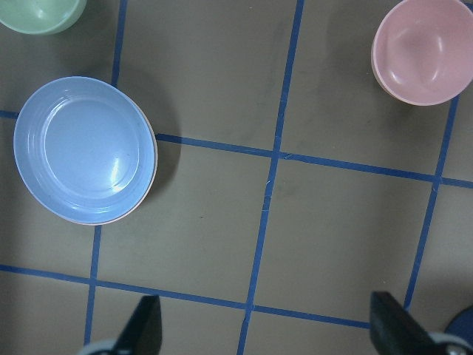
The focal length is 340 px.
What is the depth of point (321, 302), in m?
0.532
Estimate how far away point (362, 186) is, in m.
0.507
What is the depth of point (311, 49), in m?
0.484
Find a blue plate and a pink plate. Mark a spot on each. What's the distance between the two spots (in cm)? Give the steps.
Blue plate: pixel (84, 142), depth ≈ 49.9 cm
Pink plate: pixel (423, 44), depth ≈ 46.5 cm
Difference across the image ≈ 49.1 cm
Depth difference = 49.9 − 46.5 = 3.4 cm
Straight-line distance = √(difference across the image² + depth difference²) = √(49.1² + 3.4²) = 49.2 cm
